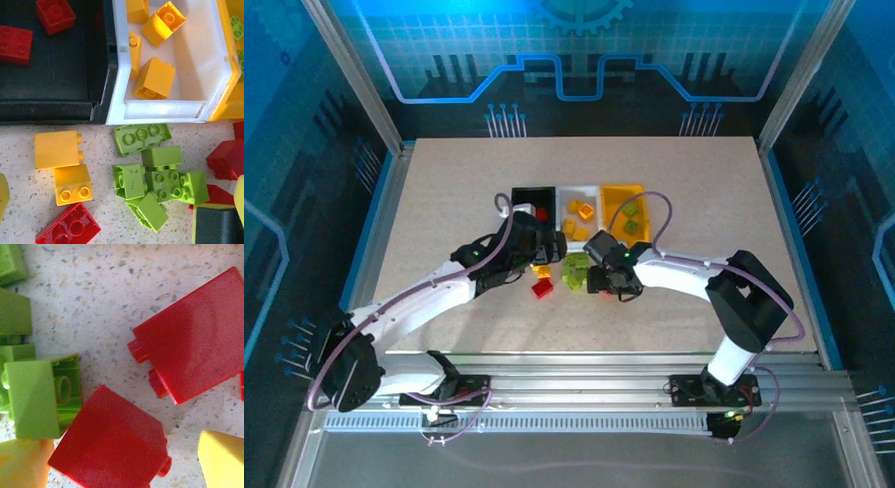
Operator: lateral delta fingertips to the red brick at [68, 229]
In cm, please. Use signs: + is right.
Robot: -4.5
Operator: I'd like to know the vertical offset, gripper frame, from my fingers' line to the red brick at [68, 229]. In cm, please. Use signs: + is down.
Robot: 11.7
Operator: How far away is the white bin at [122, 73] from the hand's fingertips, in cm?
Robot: 11.7
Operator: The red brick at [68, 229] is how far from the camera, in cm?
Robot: 20.0
